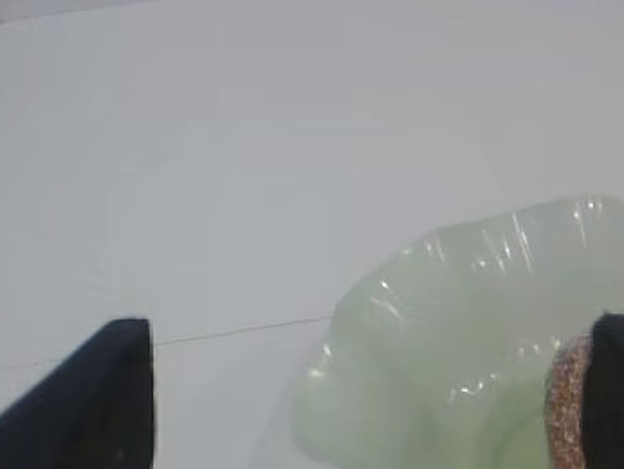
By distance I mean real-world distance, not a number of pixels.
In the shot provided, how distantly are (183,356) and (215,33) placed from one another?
0.477 meters

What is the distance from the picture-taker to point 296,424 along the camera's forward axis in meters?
0.302

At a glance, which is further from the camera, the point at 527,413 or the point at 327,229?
the point at 327,229

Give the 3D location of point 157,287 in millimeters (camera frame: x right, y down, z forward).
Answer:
(-83, 28, 487)

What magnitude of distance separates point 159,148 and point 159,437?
29.2 cm

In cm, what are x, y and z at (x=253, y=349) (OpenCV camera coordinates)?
(-2.7, 5.4, 42.8)

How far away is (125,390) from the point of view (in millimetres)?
109

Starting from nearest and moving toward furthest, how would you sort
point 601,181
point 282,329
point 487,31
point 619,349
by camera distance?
1. point 619,349
2. point 282,329
3. point 601,181
4. point 487,31

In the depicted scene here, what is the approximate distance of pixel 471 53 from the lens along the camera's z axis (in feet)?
2.292

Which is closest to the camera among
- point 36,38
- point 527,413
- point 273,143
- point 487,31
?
point 527,413

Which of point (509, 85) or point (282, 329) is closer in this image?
point (282, 329)

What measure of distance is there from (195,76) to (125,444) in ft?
2.182

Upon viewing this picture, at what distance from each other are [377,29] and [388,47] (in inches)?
1.97

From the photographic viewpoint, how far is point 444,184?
52.8 cm

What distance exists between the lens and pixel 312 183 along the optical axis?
55.7 cm

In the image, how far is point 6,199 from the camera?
1.992 ft

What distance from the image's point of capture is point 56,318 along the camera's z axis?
47.8cm

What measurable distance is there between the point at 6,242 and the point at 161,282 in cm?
12.5

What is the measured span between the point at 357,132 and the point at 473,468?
0.311 meters

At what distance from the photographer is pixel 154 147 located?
2.107ft

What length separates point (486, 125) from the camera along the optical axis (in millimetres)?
587

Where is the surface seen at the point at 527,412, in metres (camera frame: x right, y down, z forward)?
(0.086, 0.070, 0.359)

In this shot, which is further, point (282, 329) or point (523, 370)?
point (282, 329)
